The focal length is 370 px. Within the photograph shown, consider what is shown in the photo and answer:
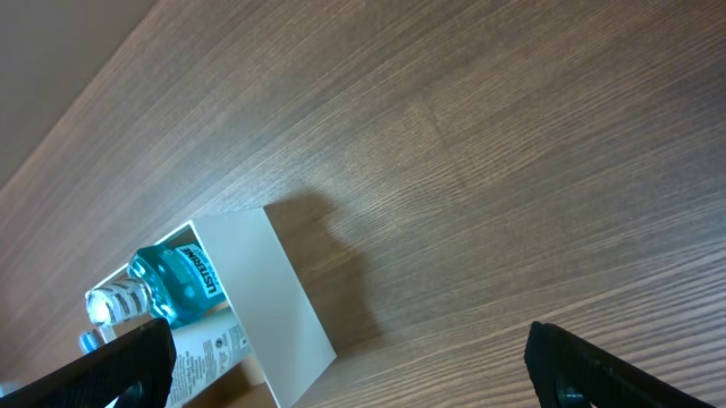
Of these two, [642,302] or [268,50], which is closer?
[642,302]

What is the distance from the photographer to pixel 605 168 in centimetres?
28.8

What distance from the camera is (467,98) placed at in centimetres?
32.2

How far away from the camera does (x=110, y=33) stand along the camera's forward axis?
45.7 cm

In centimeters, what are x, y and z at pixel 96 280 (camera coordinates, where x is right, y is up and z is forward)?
(-39.1, -11.6, 54.3)

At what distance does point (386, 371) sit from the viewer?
1.237 ft

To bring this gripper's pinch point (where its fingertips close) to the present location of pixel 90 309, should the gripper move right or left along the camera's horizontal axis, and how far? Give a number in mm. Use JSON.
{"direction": "left", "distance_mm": 201}

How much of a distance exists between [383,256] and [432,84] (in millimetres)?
170

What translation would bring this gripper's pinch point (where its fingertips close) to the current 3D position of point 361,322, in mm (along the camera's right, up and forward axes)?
(2, -90, 288)

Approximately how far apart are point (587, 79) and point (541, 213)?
111mm

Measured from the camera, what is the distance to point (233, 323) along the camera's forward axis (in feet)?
1.102

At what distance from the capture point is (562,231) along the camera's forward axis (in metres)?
0.304

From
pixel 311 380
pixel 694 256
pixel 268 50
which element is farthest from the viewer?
pixel 268 50

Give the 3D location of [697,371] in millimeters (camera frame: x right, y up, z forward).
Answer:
(257, -128, 278)

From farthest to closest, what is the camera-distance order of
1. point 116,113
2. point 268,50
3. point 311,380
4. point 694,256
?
point 116,113 > point 268,50 > point 311,380 > point 694,256

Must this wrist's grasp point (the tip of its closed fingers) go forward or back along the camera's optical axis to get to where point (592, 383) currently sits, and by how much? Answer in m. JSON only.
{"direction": "back", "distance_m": 0.024}

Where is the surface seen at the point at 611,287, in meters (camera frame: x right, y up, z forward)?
(0.203, -0.068, 0.294)

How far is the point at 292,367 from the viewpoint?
33.6 cm

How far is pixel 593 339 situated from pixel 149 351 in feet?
1.103

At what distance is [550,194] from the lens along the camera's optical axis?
305 mm

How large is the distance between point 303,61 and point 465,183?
20.6 centimetres

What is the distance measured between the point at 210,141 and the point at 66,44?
0.708 ft

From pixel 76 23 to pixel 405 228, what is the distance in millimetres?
447

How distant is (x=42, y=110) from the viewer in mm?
518

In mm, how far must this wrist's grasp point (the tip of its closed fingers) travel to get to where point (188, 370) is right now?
251
